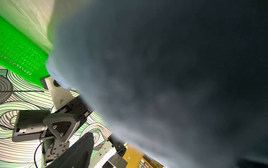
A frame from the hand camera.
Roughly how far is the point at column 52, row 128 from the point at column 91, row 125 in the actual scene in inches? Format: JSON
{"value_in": 22.7}

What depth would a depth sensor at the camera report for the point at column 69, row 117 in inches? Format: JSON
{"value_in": 8.4}

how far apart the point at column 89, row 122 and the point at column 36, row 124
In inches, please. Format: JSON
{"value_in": 19.7}

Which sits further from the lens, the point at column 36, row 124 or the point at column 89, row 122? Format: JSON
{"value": "point at column 89, row 122"}

